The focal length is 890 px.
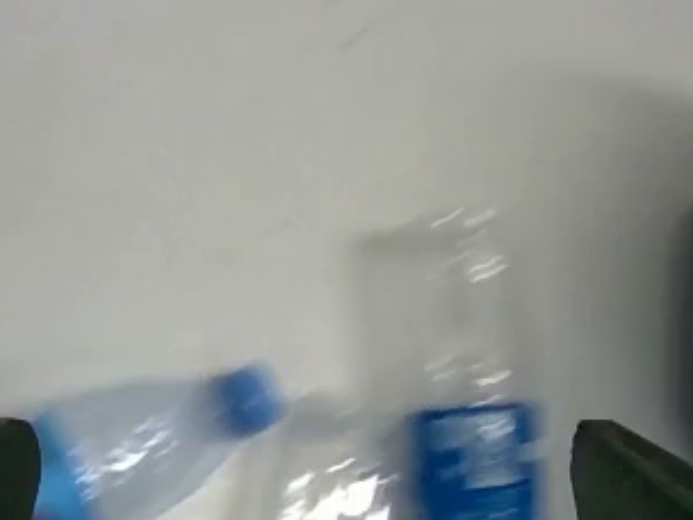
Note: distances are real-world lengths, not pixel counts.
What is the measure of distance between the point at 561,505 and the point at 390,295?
14.7 centimetres

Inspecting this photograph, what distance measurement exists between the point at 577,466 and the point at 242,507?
291mm

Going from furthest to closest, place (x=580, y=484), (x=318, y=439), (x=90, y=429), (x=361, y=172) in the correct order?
(x=361, y=172) → (x=318, y=439) → (x=90, y=429) → (x=580, y=484)

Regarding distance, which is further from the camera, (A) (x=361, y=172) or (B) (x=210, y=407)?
(A) (x=361, y=172)

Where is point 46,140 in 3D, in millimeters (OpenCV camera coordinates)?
(-141, -56, 423)

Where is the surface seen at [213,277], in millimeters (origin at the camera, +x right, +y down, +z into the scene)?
(-65, 9, 436)

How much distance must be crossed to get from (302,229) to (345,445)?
112 millimetres

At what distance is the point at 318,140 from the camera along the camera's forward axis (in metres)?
0.476

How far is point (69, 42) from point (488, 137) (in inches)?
9.14

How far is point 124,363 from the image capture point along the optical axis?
1.344 feet

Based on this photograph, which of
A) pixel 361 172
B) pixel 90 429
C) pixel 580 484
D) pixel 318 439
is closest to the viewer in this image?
pixel 580 484

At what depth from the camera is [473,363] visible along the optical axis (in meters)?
0.477

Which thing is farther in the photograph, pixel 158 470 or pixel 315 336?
pixel 315 336

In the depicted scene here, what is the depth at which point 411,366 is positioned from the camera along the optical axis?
1.519ft

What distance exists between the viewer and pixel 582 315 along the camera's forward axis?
511mm

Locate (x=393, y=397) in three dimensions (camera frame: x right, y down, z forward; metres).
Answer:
(0.024, 0.071, 0.455)

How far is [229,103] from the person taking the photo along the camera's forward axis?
0.463 metres

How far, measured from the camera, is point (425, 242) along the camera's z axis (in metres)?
0.484

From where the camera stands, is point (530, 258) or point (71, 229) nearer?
point (71, 229)

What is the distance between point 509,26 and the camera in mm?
544

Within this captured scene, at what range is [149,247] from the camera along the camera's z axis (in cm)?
42.8

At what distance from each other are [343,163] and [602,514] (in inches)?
14.22

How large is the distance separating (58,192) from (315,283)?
132 millimetres
